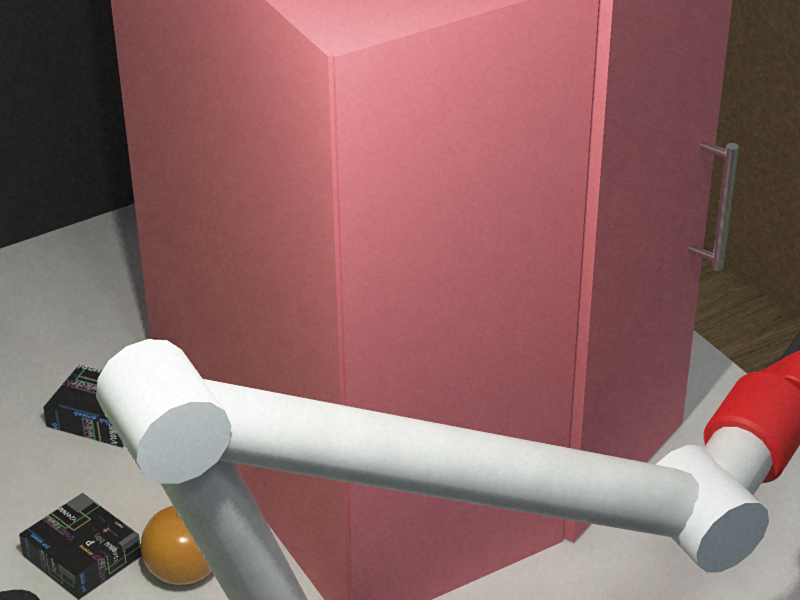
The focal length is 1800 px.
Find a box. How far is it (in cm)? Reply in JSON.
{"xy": [80, 545], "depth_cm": 168.9}
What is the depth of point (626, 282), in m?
1.60
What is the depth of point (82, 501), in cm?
173.6
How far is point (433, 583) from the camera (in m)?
1.66
